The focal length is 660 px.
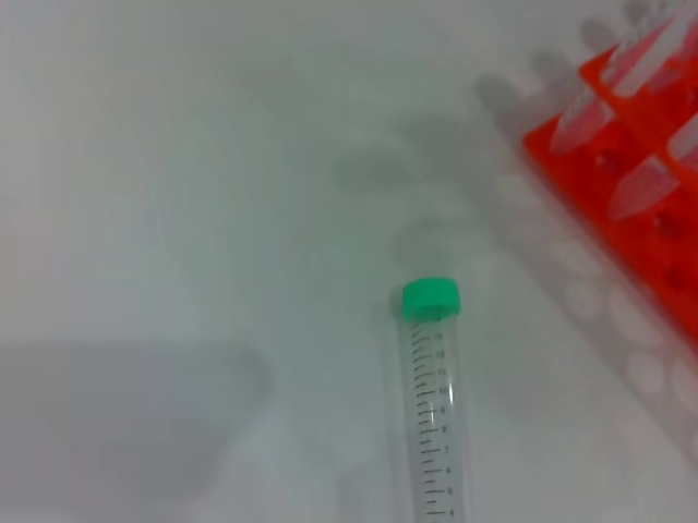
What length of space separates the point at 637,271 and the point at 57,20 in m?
0.258

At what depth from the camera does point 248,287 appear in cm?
24.3

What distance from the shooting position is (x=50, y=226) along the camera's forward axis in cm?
23.5

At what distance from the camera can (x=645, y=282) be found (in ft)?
0.907

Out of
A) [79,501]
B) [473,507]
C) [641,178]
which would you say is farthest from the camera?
[641,178]

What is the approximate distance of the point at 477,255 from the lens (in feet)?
0.889

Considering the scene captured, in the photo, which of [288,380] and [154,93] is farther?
[154,93]

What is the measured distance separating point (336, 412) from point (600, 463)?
10.1cm

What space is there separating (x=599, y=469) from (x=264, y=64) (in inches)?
8.23

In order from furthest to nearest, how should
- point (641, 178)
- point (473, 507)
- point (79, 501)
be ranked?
point (641, 178) → point (473, 507) → point (79, 501)

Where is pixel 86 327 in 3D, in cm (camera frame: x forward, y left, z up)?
(22.4, 8.5, -2.1)

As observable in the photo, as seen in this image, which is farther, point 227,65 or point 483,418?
point 227,65

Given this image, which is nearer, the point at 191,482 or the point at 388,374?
the point at 191,482

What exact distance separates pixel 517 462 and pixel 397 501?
0.048 m

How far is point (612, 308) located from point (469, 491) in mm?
100

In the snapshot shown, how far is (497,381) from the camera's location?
0.823 ft

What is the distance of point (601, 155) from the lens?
29.2 centimetres

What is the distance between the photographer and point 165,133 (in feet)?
0.857

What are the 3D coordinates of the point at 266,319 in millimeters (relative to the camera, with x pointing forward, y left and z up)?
(240, 27, -20)

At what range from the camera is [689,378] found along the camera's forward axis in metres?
0.271

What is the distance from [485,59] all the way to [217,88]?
0.420 feet

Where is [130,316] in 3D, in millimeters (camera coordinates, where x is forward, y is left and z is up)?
(229, 72, -18)

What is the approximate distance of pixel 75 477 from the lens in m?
0.206
